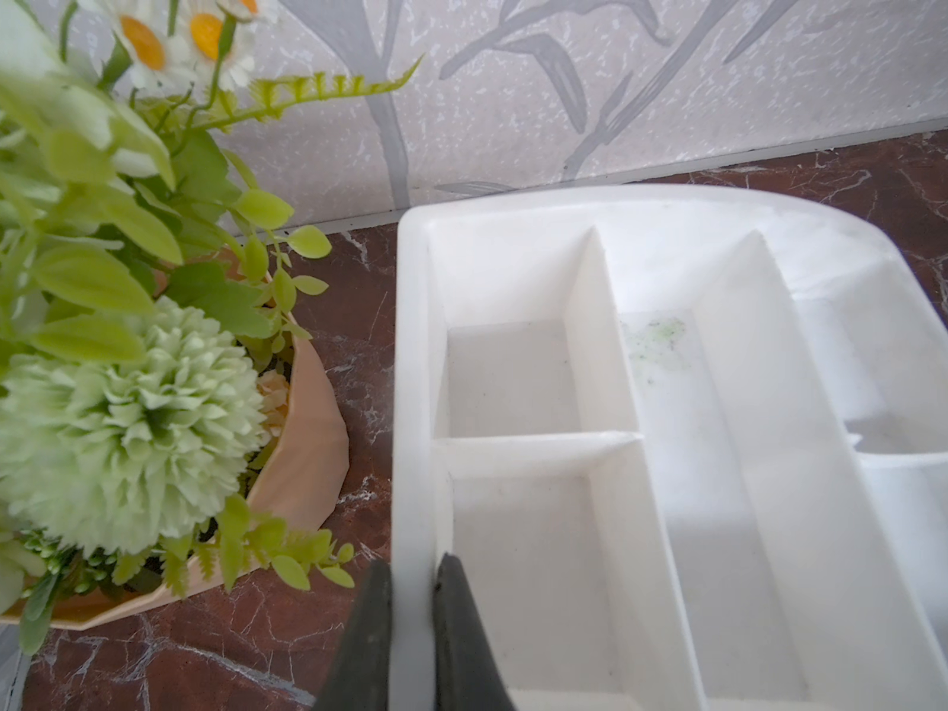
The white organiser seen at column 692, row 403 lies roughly 12.3 cm from the fingertips.
